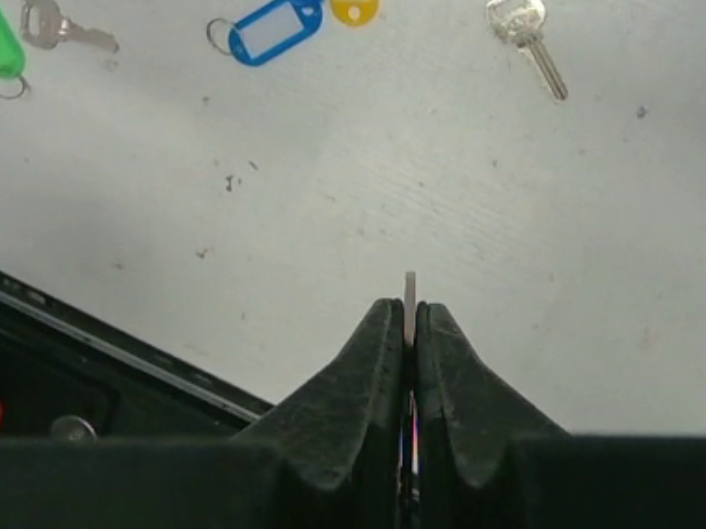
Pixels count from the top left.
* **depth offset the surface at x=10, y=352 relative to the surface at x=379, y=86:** 99 millimetres
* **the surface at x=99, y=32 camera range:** 366 millimetres
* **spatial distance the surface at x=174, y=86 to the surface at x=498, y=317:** 195 millimetres
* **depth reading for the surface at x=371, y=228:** 361 millimetres
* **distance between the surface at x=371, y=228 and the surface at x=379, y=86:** 69 millimetres
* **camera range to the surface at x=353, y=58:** 336 millimetres
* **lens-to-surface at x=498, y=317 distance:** 359 millimetres
